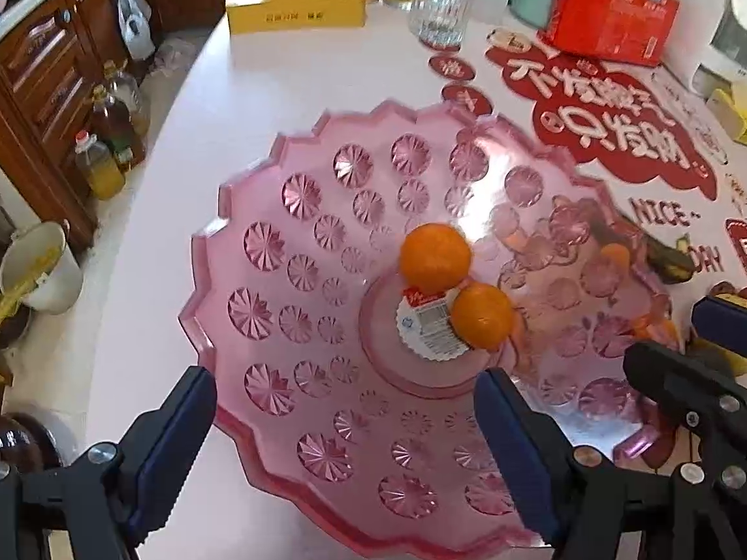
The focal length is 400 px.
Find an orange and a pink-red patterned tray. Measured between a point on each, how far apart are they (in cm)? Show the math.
Orange: at (435, 254), depth ~ 23.8 cm
Pink-red patterned tray: at (348, 425), depth ~ 19.5 cm
Gap across the image ~ 10.3 cm
Depth gap = 23.8 - 19.5 = 4.3 cm
Total distance = sqrt(gap across the image**2 + depth gap**2) = sqrt(10.3**2 + 4.3**2) = 11.2 cm
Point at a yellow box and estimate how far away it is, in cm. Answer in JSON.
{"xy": [261, 4], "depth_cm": 42.2}
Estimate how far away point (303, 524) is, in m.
0.190
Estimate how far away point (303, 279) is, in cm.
24.1
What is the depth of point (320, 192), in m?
0.256
